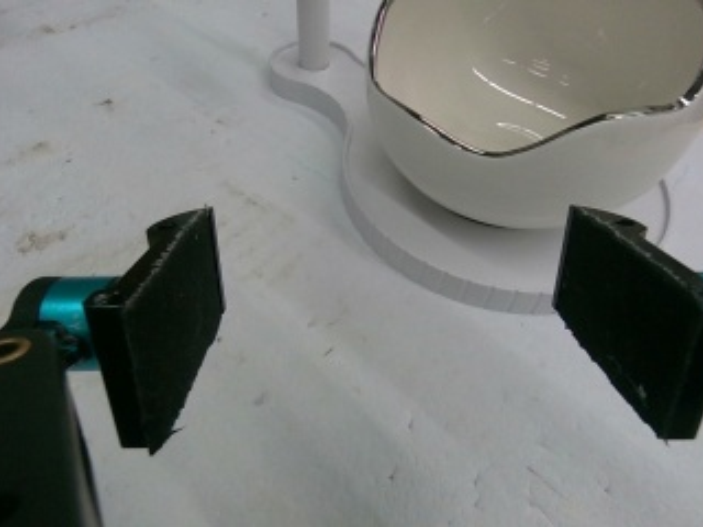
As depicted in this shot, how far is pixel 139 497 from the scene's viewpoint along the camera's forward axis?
0.155m

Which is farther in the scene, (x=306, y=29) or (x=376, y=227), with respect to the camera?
(x=306, y=29)

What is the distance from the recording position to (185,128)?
28.1 cm

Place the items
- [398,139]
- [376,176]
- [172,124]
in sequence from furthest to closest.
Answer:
[172,124] > [376,176] > [398,139]

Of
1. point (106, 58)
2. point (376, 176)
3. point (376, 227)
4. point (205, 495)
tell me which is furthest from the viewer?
point (106, 58)

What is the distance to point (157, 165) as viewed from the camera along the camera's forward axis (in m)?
0.259

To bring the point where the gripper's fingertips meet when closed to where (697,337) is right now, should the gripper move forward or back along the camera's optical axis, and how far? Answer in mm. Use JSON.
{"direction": "back", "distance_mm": 44}

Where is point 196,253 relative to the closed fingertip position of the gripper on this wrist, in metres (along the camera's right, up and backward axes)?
(-0.039, 0.008, 0.017)

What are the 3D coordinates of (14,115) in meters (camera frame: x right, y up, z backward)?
(-0.203, 0.089, -0.285)

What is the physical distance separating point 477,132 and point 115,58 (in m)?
0.259

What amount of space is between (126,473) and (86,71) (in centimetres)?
27.6

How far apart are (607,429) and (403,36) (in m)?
0.181

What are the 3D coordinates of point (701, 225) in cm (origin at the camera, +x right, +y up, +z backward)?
(18.1, 2.0, -24.5)

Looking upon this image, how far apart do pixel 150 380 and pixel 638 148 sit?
6.18 inches

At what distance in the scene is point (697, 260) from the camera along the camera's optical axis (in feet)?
0.753

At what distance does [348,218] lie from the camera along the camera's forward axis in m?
0.238

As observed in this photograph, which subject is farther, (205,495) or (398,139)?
(398,139)

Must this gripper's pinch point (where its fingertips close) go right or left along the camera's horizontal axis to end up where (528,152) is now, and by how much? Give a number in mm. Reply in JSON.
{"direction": "right", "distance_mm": 49}

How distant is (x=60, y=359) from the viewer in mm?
66

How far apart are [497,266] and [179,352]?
0.153 m

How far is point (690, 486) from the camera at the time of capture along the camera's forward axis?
0.535 feet

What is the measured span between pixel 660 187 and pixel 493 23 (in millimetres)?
119

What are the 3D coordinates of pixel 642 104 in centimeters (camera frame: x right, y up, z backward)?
(11.9, 6.5, -19.3)

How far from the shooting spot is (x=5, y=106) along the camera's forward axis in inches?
11.42

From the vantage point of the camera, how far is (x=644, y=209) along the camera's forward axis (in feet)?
0.761

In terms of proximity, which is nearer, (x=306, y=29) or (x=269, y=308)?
(x=269, y=308)

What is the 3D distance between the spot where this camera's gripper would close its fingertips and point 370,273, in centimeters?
10.4
